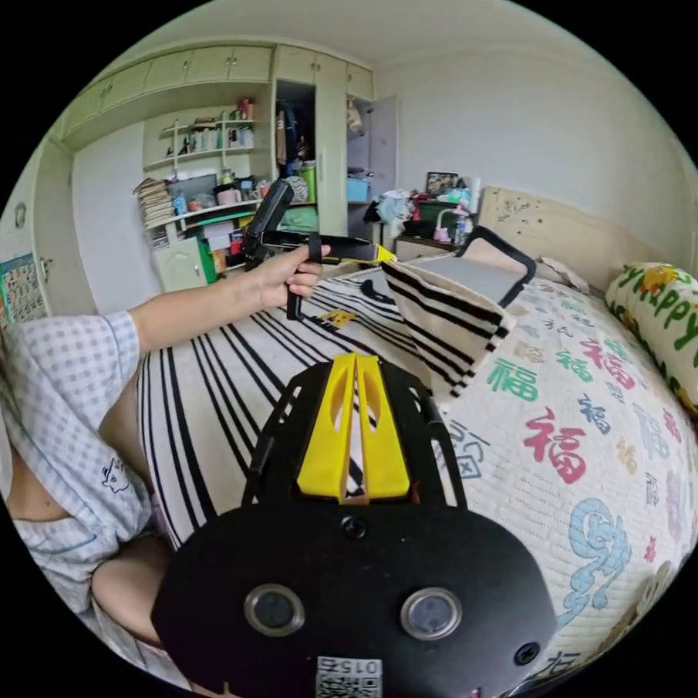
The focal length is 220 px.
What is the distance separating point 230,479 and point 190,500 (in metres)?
0.055

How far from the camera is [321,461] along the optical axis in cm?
6.4

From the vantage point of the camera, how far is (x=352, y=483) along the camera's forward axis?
0.615ft

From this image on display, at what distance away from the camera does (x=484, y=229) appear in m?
1.144

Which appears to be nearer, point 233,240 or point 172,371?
point 172,371

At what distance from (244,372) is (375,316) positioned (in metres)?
0.293

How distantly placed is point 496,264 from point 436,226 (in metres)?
0.728

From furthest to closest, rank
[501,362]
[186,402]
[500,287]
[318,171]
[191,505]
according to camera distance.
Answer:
[318,171] → [500,287] → [501,362] → [186,402] → [191,505]

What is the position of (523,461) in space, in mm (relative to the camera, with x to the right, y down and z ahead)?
(219, 139, 194)

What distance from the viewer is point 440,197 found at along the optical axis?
1539mm

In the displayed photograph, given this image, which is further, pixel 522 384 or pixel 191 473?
pixel 522 384

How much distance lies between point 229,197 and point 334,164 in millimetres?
1183

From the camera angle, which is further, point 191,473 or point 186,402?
point 186,402

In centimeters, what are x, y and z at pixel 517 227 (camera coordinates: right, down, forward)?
(142.1, -106.5, 133.4)

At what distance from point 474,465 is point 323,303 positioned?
1.547ft

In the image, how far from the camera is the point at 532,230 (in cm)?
123.9

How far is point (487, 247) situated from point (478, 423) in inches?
56.06

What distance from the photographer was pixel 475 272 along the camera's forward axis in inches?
36.60

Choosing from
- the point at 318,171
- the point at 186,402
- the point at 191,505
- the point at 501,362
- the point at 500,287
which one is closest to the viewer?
the point at 191,505

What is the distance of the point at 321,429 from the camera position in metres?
0.075

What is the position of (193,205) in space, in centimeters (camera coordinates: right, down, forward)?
(-151.4, -139.6, 152.1)

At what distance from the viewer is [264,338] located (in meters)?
0.412

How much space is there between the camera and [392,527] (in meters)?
0.041
